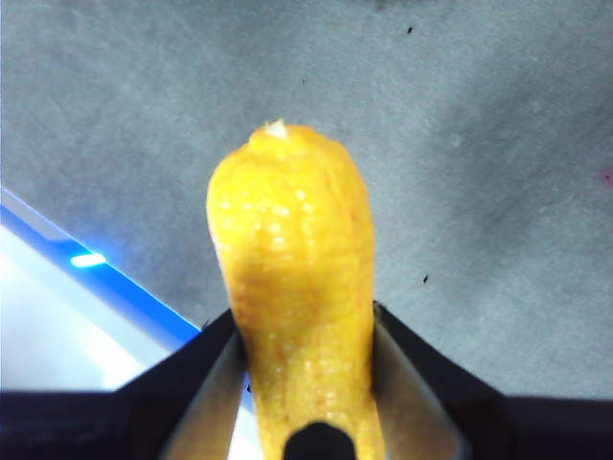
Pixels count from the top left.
> Estimate the distance from the camera to the corn at (296, 279).
Options: 20.7 cm | 9.5 cm
9.5 cm
> Of the point at (397, 420) and the point at (116, 349), which is a longer way from the camera?
Options: the point at (397, 420) | the point at (116, 349)
the point at (116, 349)
> Tell me how far into the scene the point at (441, 119) sits, measured from the camera.
Options: 28.7 cm | 41.4 cm
28.7 cm
> Estimate the distance from the camera to the point at (31, 164).
Options: 14.6 cm | 69.7 cm | 6.7 cm | 31.9 cm
31.9 cm
